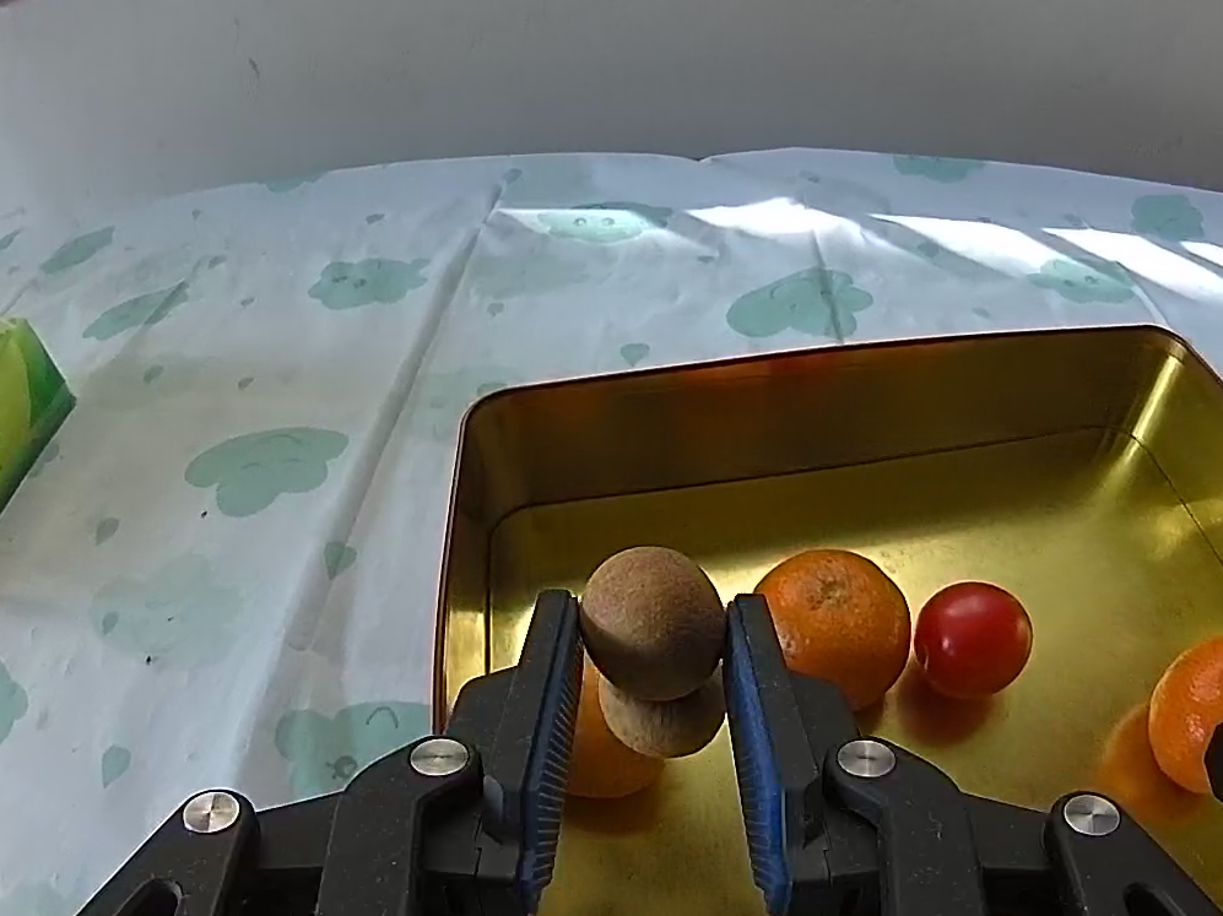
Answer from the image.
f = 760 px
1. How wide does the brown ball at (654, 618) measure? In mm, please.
Maybe 22 millimeters.
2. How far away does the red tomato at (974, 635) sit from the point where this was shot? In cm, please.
I'd estimate 16.6 centimeters.
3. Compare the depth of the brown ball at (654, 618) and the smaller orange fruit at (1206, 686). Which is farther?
The smaller orange fruit is the farther one.
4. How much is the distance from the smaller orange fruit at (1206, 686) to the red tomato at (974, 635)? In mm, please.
65 millimeters or so.
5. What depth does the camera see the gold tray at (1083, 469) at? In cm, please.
Looks like 23.4 centimeters.
